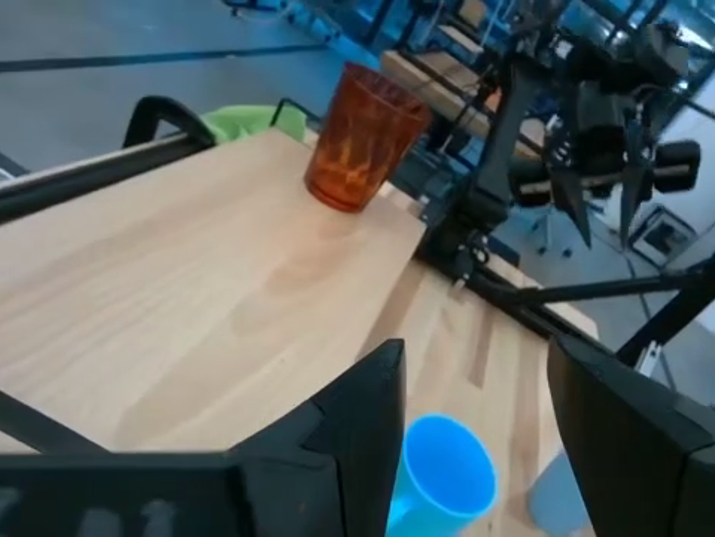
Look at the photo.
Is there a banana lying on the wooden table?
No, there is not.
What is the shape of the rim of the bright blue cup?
Round
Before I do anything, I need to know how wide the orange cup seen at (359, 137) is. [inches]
2.8
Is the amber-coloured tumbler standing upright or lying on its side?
The tumbler is standing upright.
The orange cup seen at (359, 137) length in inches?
5.3
